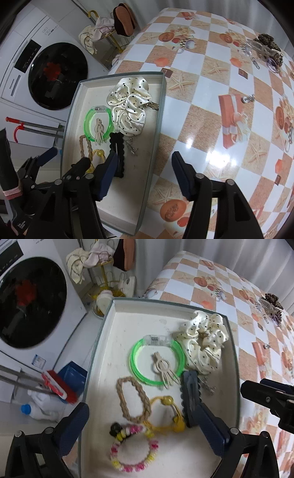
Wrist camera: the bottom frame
The small clip at <164, 370> is at a depth of 17.3 centimeters.
Of the white tray at <107, 325> and pixel <126, 458>, the more remote from the camera is the white tray at <107, 325>.
The camera is separated from pixel <179, 267> by 31.4 centimeters.
The scene depth at the snap clip at <191, 397> is 16.4 centimeters.
Looking through the camera, the scrunchie at <202, 341> is about 18.5 centimeters away.
Pixel <159, 320> lies at roughly 21.9 centimeters from the camera.
In camera coordinates, pixel <124, 305> has a depth of 20.9 centimeters.
